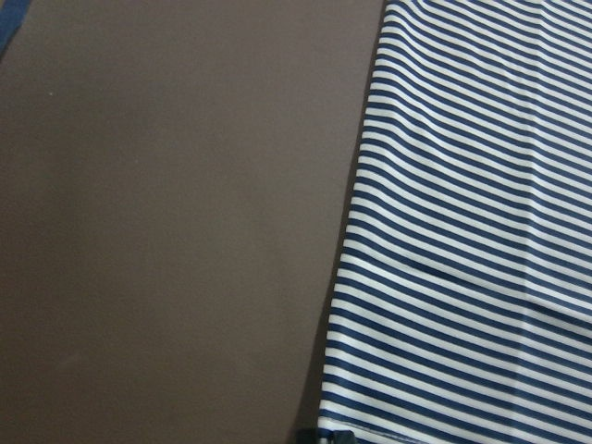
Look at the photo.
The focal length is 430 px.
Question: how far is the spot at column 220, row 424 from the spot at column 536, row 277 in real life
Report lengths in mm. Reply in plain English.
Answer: A string stretched from the spot at column 536, row 277 to the spot at column 220, row 424 would measure 150 millimetres.

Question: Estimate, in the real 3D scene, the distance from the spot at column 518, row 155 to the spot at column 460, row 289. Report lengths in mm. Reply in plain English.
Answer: The segment joining the spot at column 518, row 155 and the spot at column 460, row 289 has a length of 75 millimetres.

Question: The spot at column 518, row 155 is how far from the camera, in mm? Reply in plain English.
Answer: The distance from the camera to the spot at column 518, row 155 is 209 millimetres.

